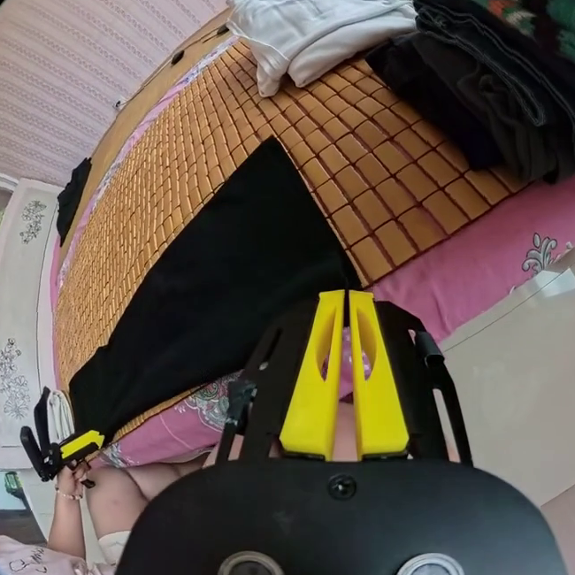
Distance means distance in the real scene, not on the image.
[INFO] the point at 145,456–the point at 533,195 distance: 900 mm.
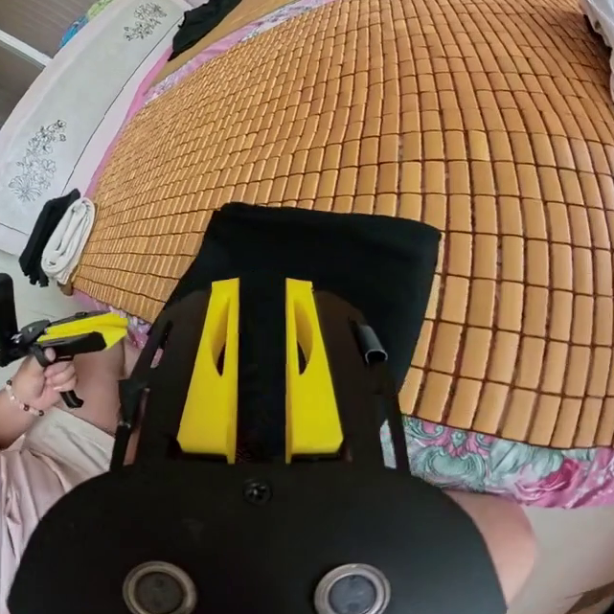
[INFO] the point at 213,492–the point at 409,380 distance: 212 mm.
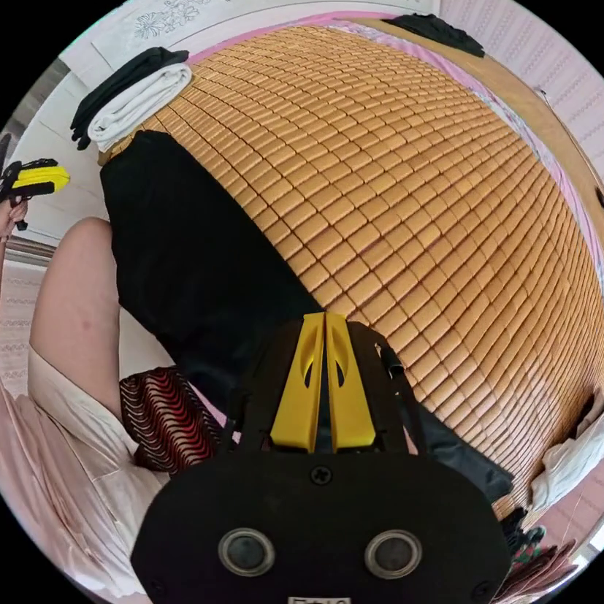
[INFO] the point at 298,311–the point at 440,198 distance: 260 mm.
